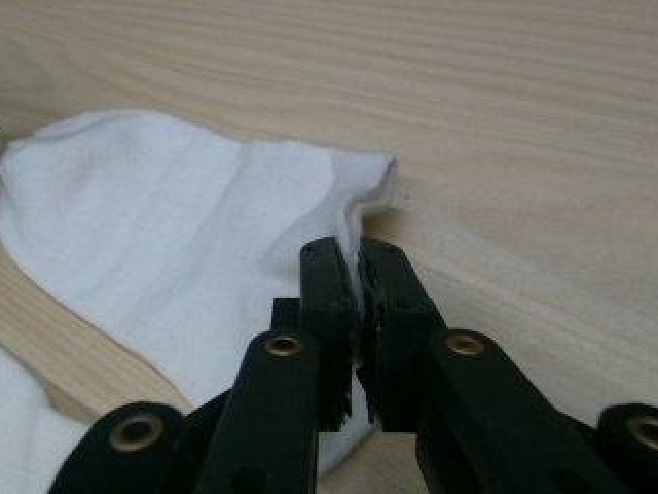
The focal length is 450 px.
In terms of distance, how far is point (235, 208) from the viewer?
0.138 metres

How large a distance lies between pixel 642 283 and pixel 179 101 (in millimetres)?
173

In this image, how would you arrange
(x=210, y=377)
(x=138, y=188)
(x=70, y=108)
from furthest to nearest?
(x=70, y=108)
(x=138, y=188)
(x=210, y=377)

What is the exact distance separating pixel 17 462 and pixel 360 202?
0.119m

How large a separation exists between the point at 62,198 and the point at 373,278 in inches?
5.43

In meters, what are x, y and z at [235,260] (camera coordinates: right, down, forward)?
(-0.026, 0.004, 0.125)

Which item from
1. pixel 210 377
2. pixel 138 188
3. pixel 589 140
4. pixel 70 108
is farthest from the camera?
pixel 70 108

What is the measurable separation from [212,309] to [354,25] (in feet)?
0.442

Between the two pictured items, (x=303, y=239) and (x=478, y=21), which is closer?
(x=303, y=239)

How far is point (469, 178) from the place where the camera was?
0.140m

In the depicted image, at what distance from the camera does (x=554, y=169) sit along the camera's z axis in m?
0.135

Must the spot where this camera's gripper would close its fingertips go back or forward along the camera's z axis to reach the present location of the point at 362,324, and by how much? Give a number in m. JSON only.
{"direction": "back", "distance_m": 0.026}

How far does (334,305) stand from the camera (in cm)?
7.6

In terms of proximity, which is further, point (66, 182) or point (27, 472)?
point (66, 182)

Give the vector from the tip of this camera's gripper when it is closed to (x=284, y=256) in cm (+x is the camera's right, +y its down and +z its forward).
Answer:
(-1.5, -0.4, 0.2)

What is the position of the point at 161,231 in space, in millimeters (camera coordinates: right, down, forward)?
(-56, -5, 148)

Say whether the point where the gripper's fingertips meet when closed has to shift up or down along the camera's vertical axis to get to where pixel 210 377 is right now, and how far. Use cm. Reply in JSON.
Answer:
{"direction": "down", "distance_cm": 2.5}

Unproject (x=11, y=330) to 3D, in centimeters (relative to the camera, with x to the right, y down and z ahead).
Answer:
(-10.9, 2.9, 14.7)

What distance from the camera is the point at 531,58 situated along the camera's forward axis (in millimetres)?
158

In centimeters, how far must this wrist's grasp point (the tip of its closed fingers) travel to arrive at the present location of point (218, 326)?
3.5

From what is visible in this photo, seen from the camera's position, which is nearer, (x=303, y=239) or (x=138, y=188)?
(x=303, y=239)

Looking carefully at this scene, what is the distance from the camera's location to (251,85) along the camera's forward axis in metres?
0.181

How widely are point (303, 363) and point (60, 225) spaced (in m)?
0.140

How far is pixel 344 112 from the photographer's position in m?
0.163

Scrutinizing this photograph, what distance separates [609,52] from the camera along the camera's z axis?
152 mm

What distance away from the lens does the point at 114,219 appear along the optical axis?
0.159m

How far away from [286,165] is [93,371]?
0.087 m
